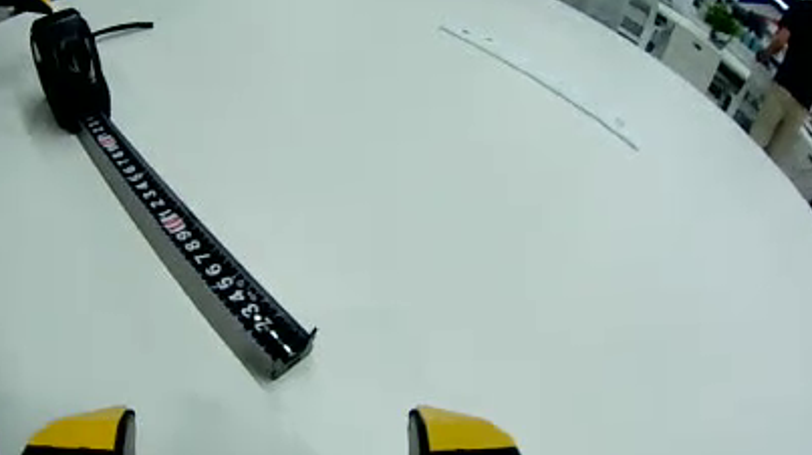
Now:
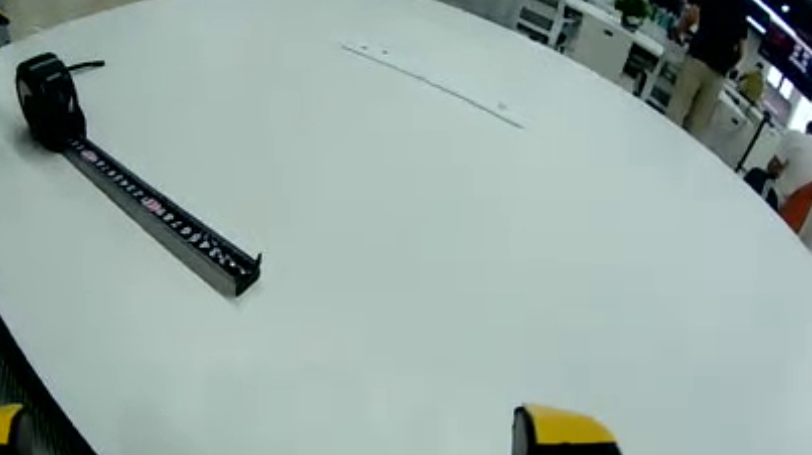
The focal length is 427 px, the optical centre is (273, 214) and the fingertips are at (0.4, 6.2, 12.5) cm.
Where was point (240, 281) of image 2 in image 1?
[279, 360]
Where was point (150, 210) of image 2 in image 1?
[168, 231]
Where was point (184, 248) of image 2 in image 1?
[207, 296]
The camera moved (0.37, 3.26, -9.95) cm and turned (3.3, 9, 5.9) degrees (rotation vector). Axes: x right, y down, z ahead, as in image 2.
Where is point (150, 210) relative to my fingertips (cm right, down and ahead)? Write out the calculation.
In image 1: (168, 231)
Lens distortion: small
Without the rotation = (168, 231) rotated by (-3.3, -9, -5.9) degrees = (97, 272)
Shift in y = 272 - 210 = 62 px
Pixels from centre = 272 - 214 = 58 px
Depth = (focal length * move down - pixels from centre * move ahead) / shift = (427 * 3.26 - 58 * (-9.95)) / 62 = (1392.02 - (-577.1)) / 62 = 1969.12 / 62 = 31.8 cm
Right of the camera: about -9.5 cm
Down from the camera: about -0.3 cm
From the fingertips = (right, down, depth) - fingertips = (-9.5, -0.3, 31.8) - (0.4, 6.2, 12.5) = (-9.9, -6.5, 19.3) cm
Between the fingers? no
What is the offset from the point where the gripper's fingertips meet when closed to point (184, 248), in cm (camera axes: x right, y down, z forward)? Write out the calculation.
In image 1: (207, 296)
Lens distortion: small
Without the rotation = (207, 296) rotated by (-3.3, -9, -5.9) degrees = (145, 336)
Shift in y = 336 - 248 = 88 px
Pixels from centre = 336 - 214 = 122 px
Depth = (focal length * move down - pixels from centre * move ahead) / shift = (427 * 3.26 - 122 * (-9.95)) / 88 = (1392.02 - (-1213.9)) / 88 = 2605.92 / 88 = 29.6 cm
Right of the camera: about -6.3 cm
Down from the camera: about 2.4 cm
From the fingertips = (right, down, depth) - fingertips = (-6.3, 2.4, 29.6) - (0.4, 6.2, 12.5) = (-6.7, -3.8, 17.1) cm
Between the fingers? no
